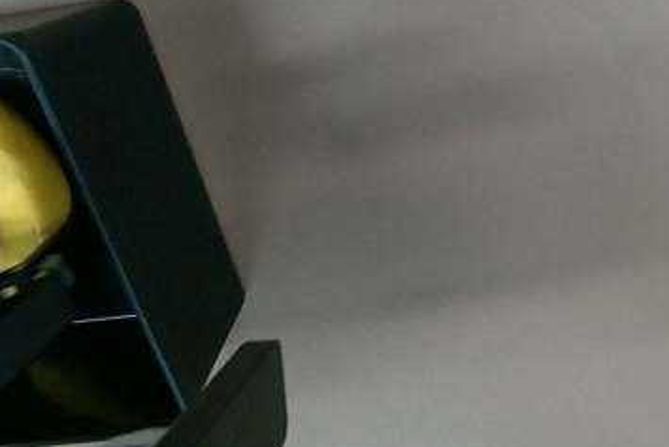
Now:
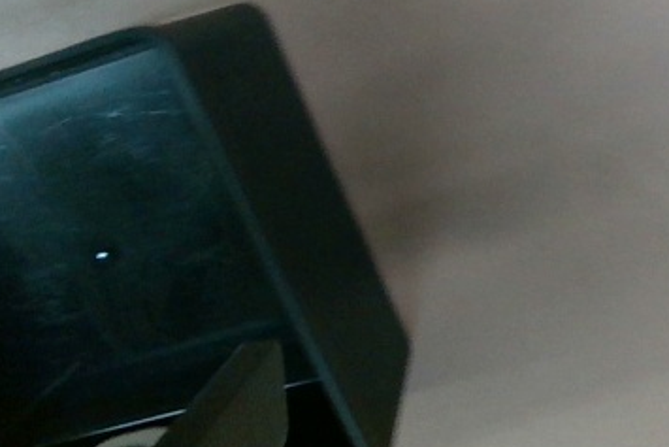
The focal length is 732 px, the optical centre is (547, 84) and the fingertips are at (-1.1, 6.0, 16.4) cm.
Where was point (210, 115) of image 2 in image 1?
[57, 112]
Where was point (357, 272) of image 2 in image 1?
[201, 236]
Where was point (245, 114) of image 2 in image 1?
[96, 103]
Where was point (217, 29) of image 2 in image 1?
[81, 28]
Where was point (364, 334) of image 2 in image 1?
[196, 285]
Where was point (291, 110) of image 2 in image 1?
[148, 94]
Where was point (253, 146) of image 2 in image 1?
[100, 131]
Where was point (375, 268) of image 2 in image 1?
[221, 229]
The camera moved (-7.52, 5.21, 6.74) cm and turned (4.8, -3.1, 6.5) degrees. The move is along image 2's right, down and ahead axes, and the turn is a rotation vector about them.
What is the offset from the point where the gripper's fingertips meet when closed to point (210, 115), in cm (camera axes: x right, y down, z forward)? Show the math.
Same point in image 1: (57, 112)
Lens distortion: small
Corrected for the turn = (57, 112) rotated by (-4.8, 3.1, -6.5) degrees = (117, 224)
Disparity in y = 224 - 115 = 109 px
Pixels from centre = 224 - 84 = 140 px
Depth = (focal length × move down - pixels from centre × move ahead) / disparity = (732 × 5.21 - 140 × 6.74) / 109 = (3813.72 - 943.6) / 109 = 2870.12 / 109 = 26.3 cm
Right of the camera = (x - centre x) × depth / focal length = (210 - 547) × 26.3 / 732 = -12.1 cm
Down from the camera = (y - centre y) × depth / focal length = (115 - 84) × 26.3 / 732 = 1.1 cm
Offset = (right, down, depth) - fingertips = (-12.1, 1.1, 26.3) - (-1.1, 6.0, 16.4) = (-11.0, -4.9, 9.9) cm
If I closed now, would that point be between the fingertips? no
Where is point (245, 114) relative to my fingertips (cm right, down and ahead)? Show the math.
Same point in image 1: (96, 103)
Lens distortion: small
Corrected for the turn = (96, 103) rotated by (-4.8, 3.1, -6.5) degrees = (154, 211)
Disparity in y = 211 - 114 = 97 px
Pixels from centre = 211 - 84 = 127 px
Depth = (focal length × move down - pixels from centre × move ahead) / disparity = (732 × 5.21 - 127 × 6.74) / 97 = (3813.72 - 855.98) / 97 = 2957.74 / 97 = 30.5 cm
Right of the camera = (x - centre x) × depth / focal length = (245 - 547) × 30.5 / 732 = -12.6 cm
Down from the camera = (y - centre y) × depth / focal length = (114 - 84) × 30.5 / 732 = 1.2 cm
Offset = (right, down, depth) - fingertips = (-12.6, 1.2, 30.5) - (-1.1, 6.0, 16.4) = (-11.5, -4.8, 14.1) cm
If I closed now, would that point be between the fingertips? no
